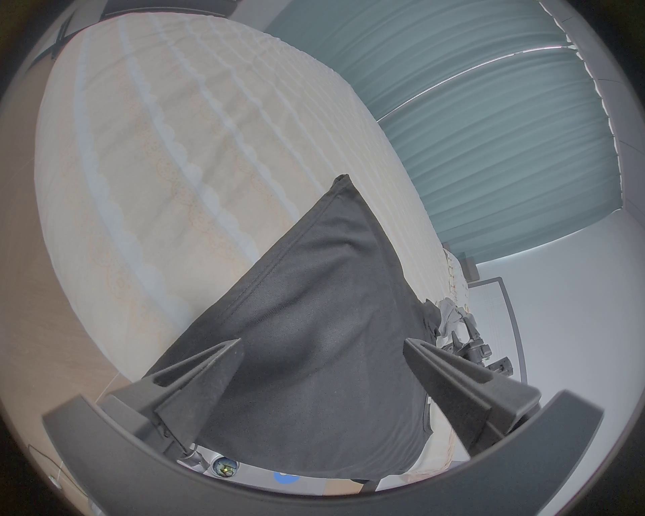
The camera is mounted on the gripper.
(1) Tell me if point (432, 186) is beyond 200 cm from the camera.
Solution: no
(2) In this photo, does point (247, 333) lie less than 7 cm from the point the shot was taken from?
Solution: no
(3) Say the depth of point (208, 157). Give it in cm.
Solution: 13.7 cm
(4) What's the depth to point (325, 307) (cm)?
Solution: 19.0 cm
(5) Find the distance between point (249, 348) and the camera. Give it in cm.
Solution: 12.3 cm
